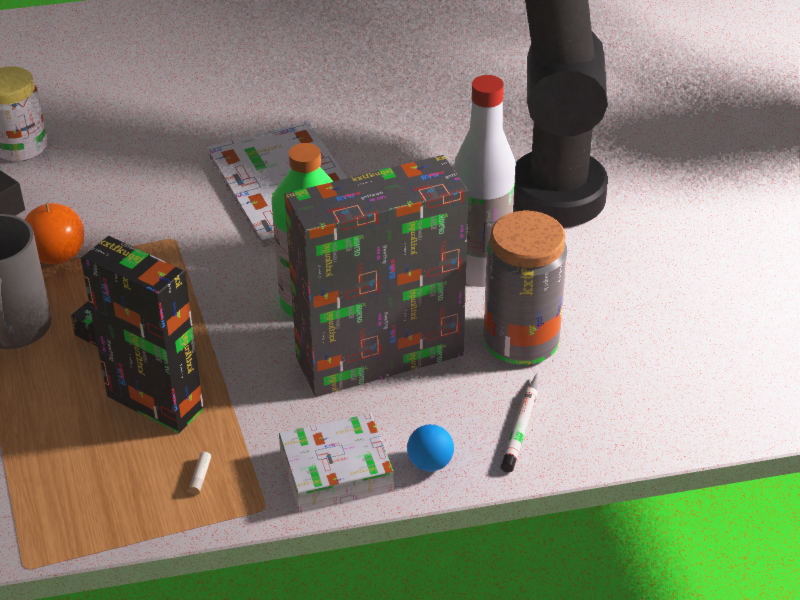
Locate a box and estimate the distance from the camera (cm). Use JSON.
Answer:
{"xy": [143, 332], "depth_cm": 137.3}

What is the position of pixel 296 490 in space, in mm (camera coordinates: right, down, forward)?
(-91, 168, 1360)

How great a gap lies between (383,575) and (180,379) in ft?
2.85

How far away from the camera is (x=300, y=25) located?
196.5 centimetres

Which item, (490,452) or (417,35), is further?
(417,35)

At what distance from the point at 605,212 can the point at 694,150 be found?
158 mm

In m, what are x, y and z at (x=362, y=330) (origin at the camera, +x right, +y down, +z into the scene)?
(-0.035, 0.029, 1.442)

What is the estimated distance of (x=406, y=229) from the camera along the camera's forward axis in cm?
138.1

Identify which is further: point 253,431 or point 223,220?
point 223,220

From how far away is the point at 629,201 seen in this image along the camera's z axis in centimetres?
169.6

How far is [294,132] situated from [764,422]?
64.7 cm

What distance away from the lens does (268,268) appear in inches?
63.66

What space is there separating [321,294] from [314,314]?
0.076 ft

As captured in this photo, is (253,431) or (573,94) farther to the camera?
(573,94)

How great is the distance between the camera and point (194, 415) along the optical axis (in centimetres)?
145.4

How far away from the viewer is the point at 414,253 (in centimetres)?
140.4

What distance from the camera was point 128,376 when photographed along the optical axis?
4.702ft

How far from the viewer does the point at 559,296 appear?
1.46 meters
